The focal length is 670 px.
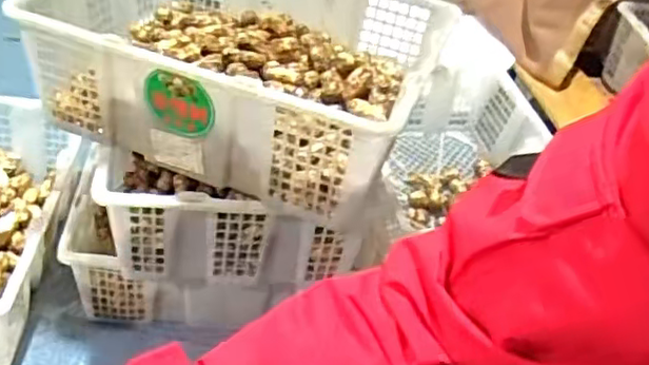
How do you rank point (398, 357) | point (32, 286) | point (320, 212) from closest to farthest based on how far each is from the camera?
1. point (398, 357)
2. point (320, 212)
3. point (32, 286)

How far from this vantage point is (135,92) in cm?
72.9

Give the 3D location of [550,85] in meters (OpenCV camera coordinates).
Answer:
(0.449, -0.194, 1.392)

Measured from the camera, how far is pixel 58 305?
0.968 meters

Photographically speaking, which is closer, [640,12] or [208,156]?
[208,156]

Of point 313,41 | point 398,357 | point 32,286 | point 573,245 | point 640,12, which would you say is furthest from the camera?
point 640,12

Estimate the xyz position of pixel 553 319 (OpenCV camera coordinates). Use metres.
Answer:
(0.108, 0.064, 0.335)

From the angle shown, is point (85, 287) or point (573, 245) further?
point (85, 287)

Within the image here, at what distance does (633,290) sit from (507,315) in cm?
6.5

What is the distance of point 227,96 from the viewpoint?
656mm

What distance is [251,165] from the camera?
2.429ft

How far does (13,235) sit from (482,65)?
3.145 ft

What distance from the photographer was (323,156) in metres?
0.691

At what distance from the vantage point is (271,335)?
42.3 centimetres

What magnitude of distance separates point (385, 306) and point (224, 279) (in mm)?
489

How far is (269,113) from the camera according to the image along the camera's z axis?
666 millimetres

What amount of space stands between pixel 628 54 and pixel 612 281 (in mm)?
1269

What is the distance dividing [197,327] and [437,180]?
53.1cm

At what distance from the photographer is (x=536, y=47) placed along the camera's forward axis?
1.414m

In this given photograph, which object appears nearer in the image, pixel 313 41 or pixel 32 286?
pixel 313 41

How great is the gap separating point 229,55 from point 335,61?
13.4 cm

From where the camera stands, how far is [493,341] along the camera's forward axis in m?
0.360

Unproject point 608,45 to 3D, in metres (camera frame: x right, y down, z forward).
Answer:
(0.578, -0.281, 1.436)
